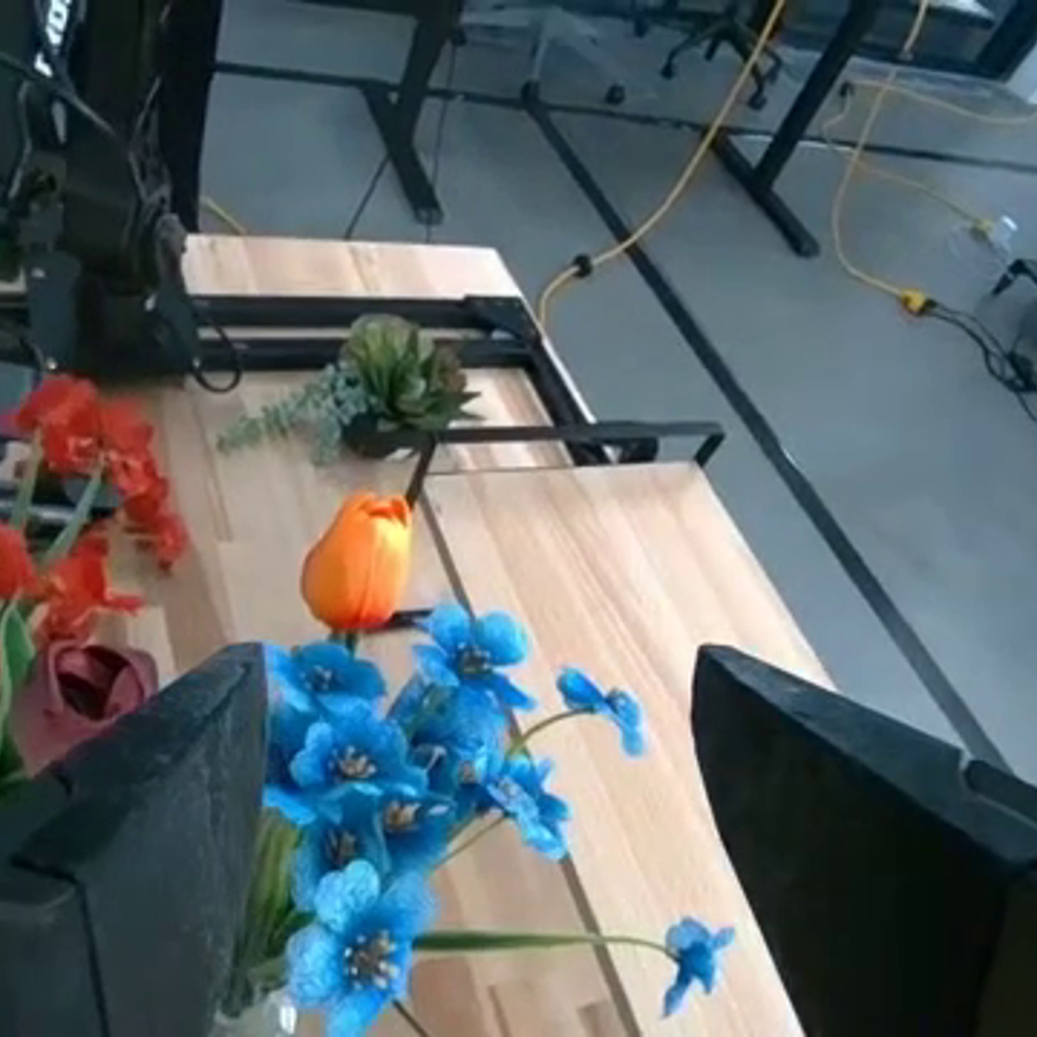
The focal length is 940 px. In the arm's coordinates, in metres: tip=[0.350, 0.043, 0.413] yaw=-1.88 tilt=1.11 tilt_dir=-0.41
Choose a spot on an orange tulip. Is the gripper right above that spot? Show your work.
Orange tulip: pixel (352, 577)
Where the gripper would land: (350, 963)
Error right in the image ≈ 0.000 m
Error up in the image ≈ 0.119 m
Image right, in the arm's axes = (cos(yaw), sin(yaw)) = (cos(-1.88), sin(-1.88)) = (-0.304, -0.953)
Image up, in the arm's axes = (-sin(yaw), cos(yaw)) = (0.953, -0.304)
Move = error right × image right + error up × image up = 0.000 × (-0.304, -0.953) + 0.119 × (0.953, -0.304) = (0.113, -0.036) m
Target = tip + move = (0.350, 0.043) + (0.113, -0.036) = (0.463, 0.007) m
Length of the move = √(0.113² + (-0.036)²) = 0.119 m
Lined up (within 0.02 m)? 0.119 ≥ 0.02, so no
